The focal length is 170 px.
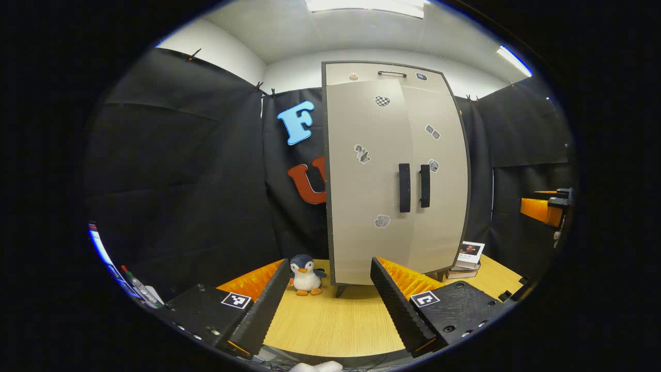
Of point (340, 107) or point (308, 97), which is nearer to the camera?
point (340, 107)

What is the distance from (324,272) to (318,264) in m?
0.117

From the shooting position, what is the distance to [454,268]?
56.2 cm

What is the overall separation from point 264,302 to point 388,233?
0.457 meters

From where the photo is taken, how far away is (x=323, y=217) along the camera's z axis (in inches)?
44.70

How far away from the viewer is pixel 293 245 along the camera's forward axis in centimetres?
116.5

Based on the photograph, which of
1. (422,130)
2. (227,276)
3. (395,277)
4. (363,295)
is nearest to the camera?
(395,277)

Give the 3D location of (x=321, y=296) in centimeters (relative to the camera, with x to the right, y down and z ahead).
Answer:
(-5.3, 54.1, 59.9)

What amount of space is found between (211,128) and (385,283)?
3.055ft

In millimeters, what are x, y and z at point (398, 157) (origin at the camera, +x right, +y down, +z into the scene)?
(184, -103, 445)

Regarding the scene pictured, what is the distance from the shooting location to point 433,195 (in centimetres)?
47.0

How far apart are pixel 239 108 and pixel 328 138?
73.1 cm

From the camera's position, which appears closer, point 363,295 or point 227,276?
point 363,295

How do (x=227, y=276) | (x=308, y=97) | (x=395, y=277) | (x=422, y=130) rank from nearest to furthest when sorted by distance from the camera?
(x=395, y=277)
(x=422, y=130)
(x=227, y=276)
(x=308, y=97)

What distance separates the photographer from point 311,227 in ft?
3.756

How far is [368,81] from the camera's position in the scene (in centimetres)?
42.7

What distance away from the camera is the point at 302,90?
1.037 metres

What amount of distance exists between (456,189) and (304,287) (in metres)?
0.786

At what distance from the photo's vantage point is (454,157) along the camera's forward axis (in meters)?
0.455

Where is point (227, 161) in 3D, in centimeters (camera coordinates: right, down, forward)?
(-57.2, -16.9, 75.6)

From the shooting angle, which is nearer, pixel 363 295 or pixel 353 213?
pixel 353 213

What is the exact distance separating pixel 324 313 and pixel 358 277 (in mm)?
235

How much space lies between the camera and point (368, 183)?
47.1 cm
